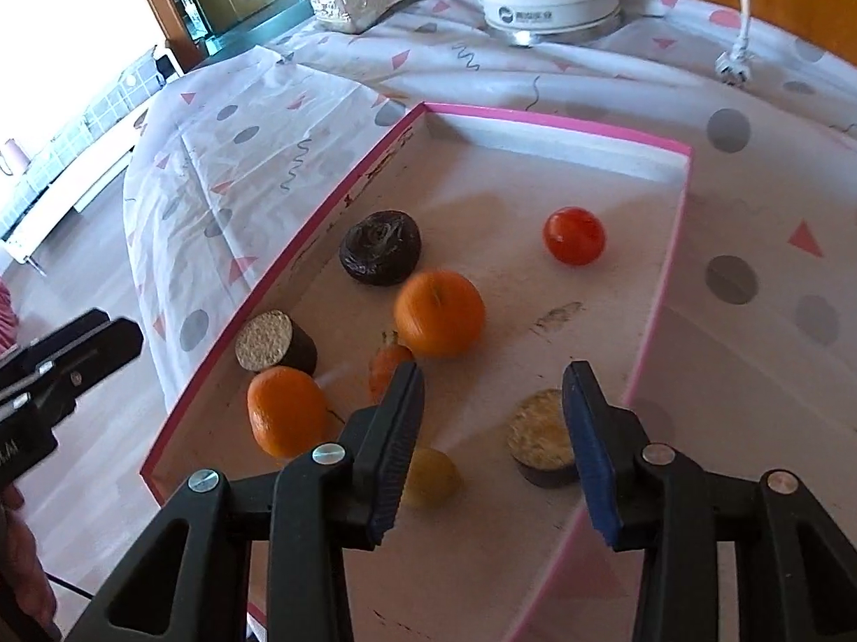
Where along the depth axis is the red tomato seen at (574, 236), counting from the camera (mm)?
I'd say 206 mm.
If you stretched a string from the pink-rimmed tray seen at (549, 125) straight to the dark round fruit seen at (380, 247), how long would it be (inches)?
Looks like 5 in.
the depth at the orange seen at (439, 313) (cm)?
Its depth is about 18 cm.
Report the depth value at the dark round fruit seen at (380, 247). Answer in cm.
22 cm from the camera.
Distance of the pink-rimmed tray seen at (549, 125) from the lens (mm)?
256 mm.
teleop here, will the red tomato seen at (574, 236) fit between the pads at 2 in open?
Yes
